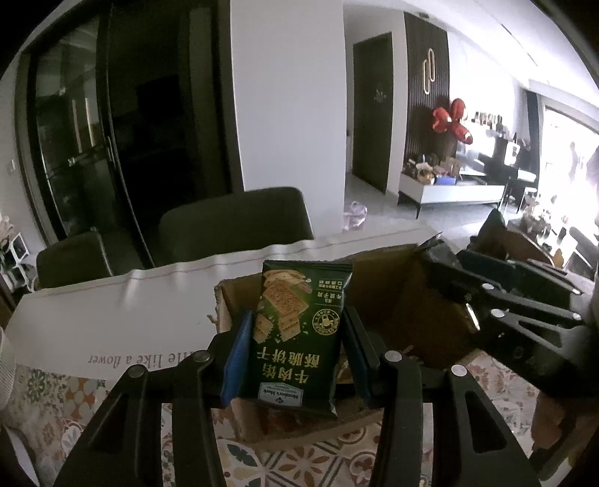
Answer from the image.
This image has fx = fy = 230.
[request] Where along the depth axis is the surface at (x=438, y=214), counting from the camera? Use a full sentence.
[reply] The estimated depth of the surface at (x=438, y=214) from the camera is 2181 millimetres.
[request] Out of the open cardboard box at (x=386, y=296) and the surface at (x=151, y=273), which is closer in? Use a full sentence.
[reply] Of the open cardboard box at (x=386, y=296) and the surface at (x=151, y=273), the camera is closer to the open cardboard box at (x=386, y=296).
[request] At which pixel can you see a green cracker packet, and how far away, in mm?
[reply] (x=300, y=333), 104 millimetres
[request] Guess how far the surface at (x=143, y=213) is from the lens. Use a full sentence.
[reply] The picture puts the surface at (x=143, y=213) at a depth of 1212 millimetres.
